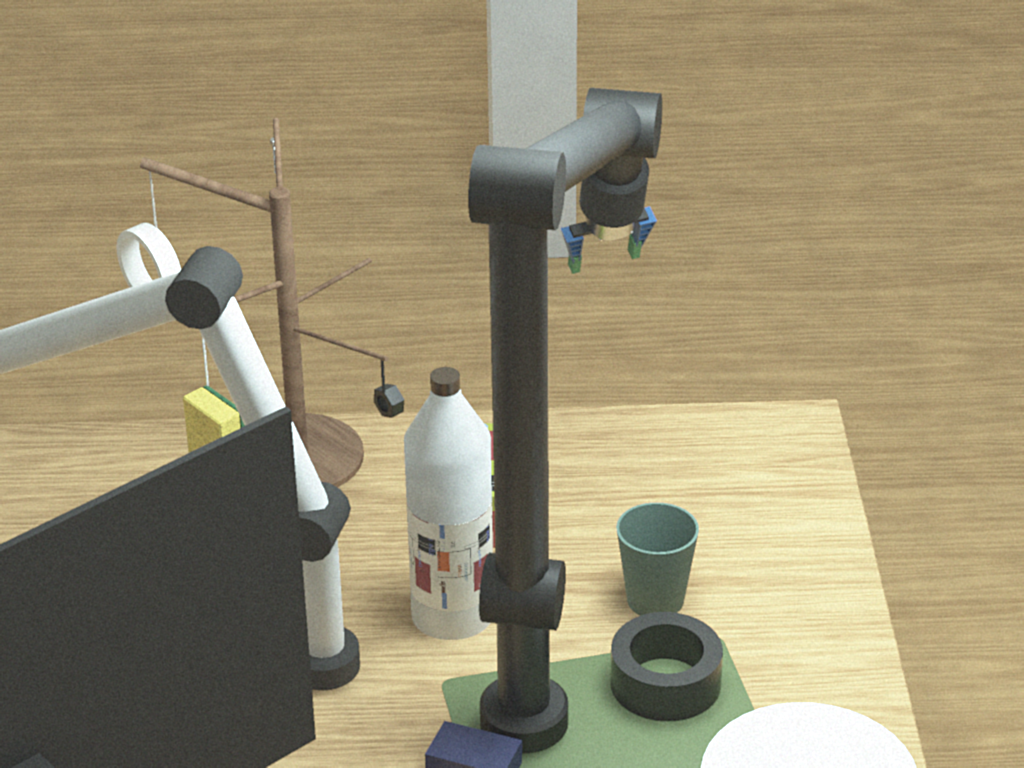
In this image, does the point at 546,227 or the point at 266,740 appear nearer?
the point at 546,227

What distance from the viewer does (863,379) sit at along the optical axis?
421.4cm

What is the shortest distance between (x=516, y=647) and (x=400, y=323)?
6.372 feet

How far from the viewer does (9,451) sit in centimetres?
295.1

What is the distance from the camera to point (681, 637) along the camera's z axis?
2.62 meters

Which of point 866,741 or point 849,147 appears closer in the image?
point 866,741

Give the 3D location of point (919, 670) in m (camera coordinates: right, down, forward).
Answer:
(0.584, 0.410, 3.626)

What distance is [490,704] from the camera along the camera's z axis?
2.54 metres

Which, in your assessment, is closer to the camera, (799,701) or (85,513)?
(85,513)

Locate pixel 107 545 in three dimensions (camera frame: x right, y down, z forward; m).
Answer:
(-0.333, 0.133, 2.084)

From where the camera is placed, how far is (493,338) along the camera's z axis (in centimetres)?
227.1

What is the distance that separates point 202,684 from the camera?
2.24 m

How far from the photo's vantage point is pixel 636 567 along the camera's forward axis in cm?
265.1

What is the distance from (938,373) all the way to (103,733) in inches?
91.60

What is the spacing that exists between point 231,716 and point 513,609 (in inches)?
12.00

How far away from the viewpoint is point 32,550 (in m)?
2.03

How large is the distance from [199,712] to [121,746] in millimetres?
82
